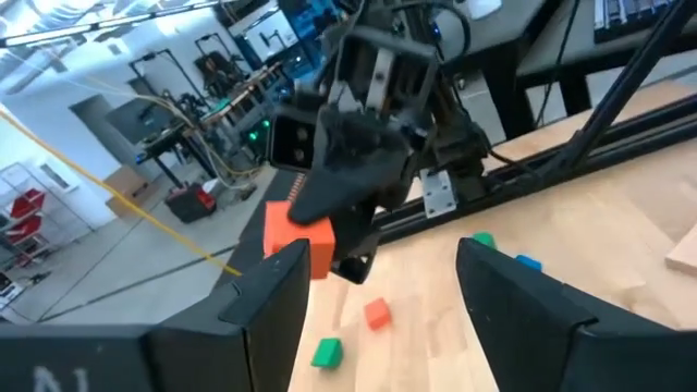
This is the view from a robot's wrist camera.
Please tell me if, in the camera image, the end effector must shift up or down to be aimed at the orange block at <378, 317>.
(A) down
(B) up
A
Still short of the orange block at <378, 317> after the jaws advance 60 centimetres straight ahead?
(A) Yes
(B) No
B
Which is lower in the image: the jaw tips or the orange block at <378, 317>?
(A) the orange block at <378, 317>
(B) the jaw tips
A
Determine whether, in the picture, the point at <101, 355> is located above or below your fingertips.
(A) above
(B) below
B
